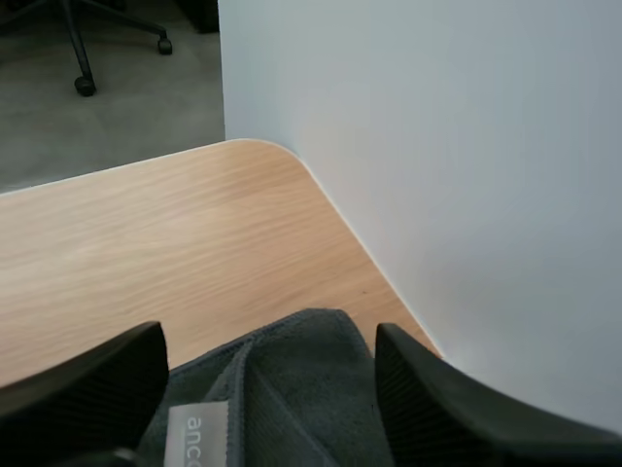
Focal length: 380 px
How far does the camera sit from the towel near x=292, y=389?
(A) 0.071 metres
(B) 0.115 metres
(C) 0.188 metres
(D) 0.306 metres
(C) 0.188 metres
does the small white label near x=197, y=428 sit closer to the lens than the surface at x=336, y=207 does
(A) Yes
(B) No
(A) Yes
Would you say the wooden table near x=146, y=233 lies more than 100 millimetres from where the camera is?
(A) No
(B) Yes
(B) Yes
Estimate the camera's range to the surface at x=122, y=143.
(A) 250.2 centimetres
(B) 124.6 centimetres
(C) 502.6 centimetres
(B) 124.6 centimetres
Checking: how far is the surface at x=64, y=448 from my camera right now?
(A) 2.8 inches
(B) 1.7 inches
(A) 2.8 inches
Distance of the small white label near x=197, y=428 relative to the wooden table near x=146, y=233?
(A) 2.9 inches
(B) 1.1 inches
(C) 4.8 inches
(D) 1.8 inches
(C) 4.8 inches
